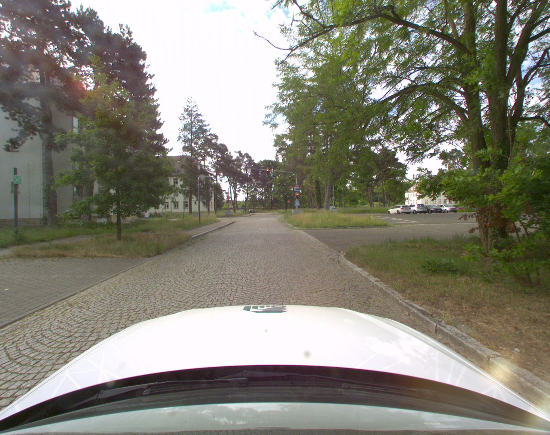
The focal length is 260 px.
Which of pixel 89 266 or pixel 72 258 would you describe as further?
pixel 72 258

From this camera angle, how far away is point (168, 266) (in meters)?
7.30

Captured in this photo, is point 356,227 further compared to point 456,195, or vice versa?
point 356,227

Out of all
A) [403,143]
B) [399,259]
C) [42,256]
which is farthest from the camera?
[42,256]

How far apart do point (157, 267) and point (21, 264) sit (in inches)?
180

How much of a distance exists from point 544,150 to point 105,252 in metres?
16.1

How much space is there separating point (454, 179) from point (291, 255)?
534 cm

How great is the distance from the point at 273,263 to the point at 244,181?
51.1m

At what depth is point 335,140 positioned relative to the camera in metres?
8.50

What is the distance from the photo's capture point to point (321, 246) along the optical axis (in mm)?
10754

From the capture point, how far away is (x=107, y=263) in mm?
8131

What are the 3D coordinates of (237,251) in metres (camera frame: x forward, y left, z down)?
(9.21, 1.34, 1.17)

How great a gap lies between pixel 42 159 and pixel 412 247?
2761 centimetres

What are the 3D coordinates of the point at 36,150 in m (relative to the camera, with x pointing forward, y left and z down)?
(20.84, 20.02, -5.54)

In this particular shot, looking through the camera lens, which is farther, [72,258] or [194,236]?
[194,236]

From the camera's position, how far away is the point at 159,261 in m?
8.35

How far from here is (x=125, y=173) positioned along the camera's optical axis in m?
11.2

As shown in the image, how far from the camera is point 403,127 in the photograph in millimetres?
4991

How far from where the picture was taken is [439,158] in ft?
15.7

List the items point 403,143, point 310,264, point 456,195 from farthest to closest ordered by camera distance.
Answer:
point 310,264, point 403,143, point 456,195

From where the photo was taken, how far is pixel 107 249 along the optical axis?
9.61 metres

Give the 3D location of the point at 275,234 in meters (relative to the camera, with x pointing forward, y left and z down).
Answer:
(15.08, 0.00, 0.94)

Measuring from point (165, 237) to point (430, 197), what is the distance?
9.99 metres
